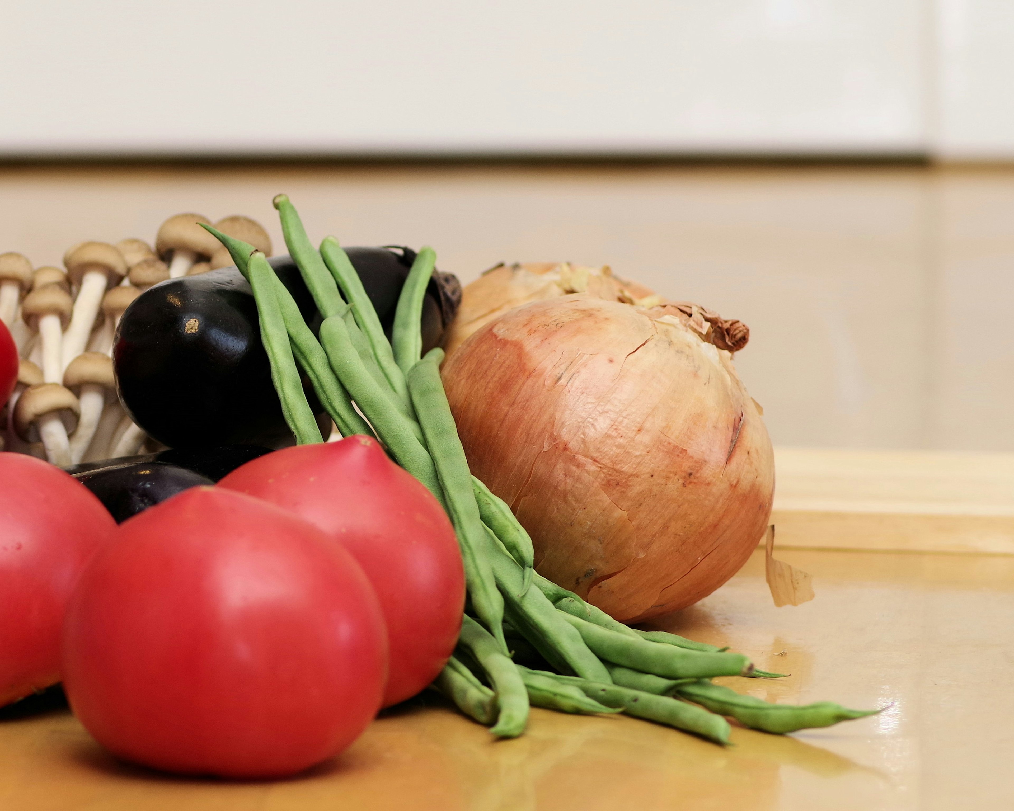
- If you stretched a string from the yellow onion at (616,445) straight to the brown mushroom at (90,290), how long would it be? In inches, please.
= 9.1
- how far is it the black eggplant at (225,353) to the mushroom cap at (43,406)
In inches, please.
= 3.1
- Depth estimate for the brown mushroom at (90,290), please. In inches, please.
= 20.5
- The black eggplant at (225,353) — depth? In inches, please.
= 16.6
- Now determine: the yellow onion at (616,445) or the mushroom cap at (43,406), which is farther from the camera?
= mushroom cap
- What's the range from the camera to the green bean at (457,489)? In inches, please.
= 14.0
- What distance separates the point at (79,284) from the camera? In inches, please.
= 21.0
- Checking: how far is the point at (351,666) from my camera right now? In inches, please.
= 11.1
